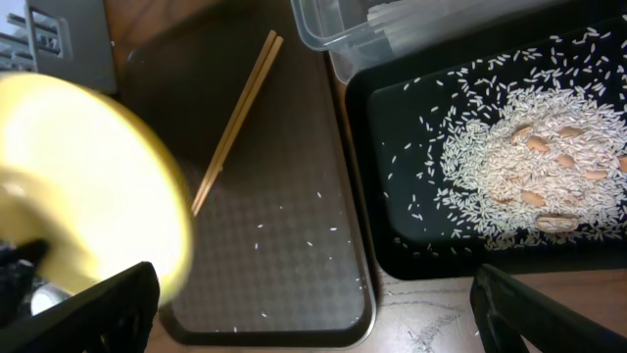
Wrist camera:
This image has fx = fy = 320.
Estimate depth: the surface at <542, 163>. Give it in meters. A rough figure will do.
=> ~0.26 m.
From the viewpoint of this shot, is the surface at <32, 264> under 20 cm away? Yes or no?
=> No.
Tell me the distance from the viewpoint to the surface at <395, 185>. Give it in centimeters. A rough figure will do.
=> ~31 cm.
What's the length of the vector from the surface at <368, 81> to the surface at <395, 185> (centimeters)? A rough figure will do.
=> ~10 cm.
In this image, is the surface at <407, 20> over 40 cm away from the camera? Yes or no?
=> No.
